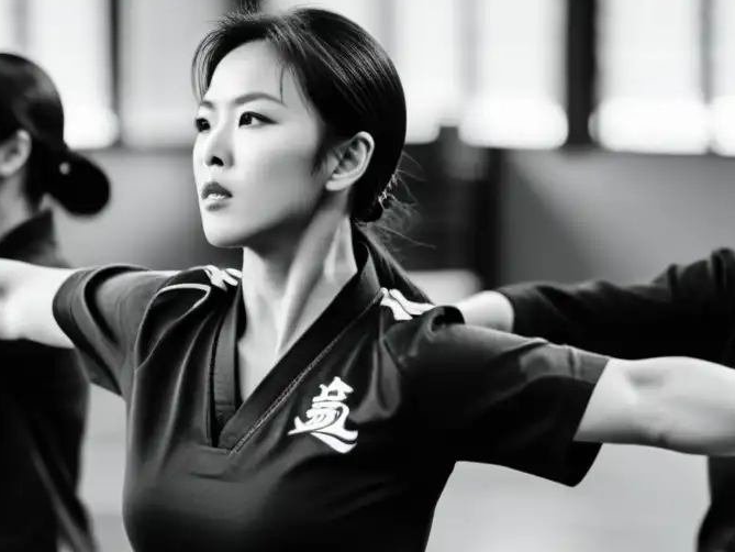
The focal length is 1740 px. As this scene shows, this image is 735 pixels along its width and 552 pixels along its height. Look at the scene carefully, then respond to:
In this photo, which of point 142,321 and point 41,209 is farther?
point 41,209

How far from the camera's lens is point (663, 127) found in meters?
9.05

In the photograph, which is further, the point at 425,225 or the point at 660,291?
the point at 425,225

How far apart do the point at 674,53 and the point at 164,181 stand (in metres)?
3.22

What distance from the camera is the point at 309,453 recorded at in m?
1.70

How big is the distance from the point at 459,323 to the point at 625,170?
7.39 m

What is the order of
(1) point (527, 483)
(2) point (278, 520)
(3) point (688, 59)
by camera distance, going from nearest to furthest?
(2) point (278, 520) → (1) point (527, 483) → (3) point (688, 59)

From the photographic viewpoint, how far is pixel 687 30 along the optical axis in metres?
8.76

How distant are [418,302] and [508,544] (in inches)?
149

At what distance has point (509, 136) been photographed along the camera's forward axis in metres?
9.82

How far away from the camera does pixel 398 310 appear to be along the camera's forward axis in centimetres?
180

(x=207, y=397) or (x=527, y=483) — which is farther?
(x=527, y=483)

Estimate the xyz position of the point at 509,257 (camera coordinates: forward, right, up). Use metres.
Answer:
(9.79, 0.80, 0.10)

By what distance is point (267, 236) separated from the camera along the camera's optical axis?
5.91ft

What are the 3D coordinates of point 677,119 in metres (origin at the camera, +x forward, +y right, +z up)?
(8.97, 1.60, 0.81)

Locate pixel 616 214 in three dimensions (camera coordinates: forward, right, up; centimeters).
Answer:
(910, 131, 32)

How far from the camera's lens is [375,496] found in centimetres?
171

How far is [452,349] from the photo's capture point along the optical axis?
1729 mm

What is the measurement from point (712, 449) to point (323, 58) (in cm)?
56

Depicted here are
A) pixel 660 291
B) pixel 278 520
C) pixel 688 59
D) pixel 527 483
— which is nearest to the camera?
pixel 278 520

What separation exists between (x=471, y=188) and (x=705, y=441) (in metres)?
8.03

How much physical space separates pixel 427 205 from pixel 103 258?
193 centimetres

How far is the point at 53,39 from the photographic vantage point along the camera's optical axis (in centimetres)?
984
